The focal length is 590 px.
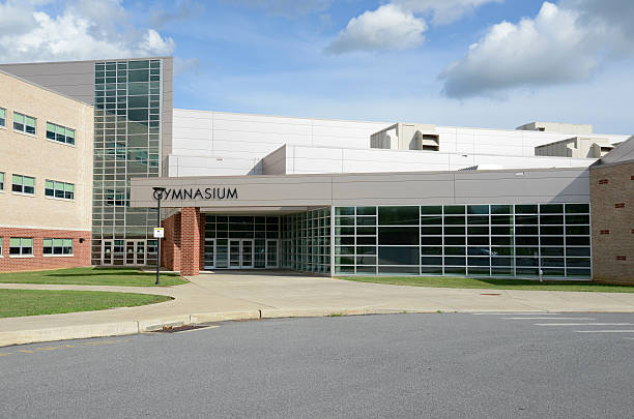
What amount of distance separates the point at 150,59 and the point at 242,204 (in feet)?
77.2

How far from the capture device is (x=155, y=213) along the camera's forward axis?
4944 centimetres

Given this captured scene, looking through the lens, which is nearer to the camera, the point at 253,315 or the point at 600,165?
the point at 253,315

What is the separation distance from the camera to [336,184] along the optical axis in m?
32.4

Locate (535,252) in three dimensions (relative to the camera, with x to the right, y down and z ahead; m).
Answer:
(11.29, 2.25, 30.58)

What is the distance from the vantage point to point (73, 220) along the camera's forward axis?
149 feet

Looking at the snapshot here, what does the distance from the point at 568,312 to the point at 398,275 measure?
15.9 m

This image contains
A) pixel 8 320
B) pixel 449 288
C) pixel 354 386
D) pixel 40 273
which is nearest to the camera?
pixel 354 386

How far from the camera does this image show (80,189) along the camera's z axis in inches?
1825

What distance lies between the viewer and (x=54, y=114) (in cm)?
4306

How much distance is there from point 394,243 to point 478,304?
14.3 m

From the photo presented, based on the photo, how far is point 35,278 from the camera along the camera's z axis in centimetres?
2838

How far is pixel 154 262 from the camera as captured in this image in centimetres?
4966

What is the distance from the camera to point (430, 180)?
31.5 meters

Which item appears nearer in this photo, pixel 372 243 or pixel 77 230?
pixel 372 243

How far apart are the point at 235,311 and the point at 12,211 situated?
3075 centimetres

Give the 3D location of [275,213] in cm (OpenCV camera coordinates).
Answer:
(-289, 29, 4072)

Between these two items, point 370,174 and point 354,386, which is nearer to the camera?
point 354,386

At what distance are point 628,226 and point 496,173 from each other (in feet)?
22.0

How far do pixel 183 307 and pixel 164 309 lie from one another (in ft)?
2.23

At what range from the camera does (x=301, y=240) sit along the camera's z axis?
38719mm

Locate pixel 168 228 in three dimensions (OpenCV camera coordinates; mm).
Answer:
(-10828, 1358, 43000)

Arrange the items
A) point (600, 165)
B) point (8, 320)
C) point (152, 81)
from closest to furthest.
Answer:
point (8, 320) < point (600, 165) < point (152, 81)
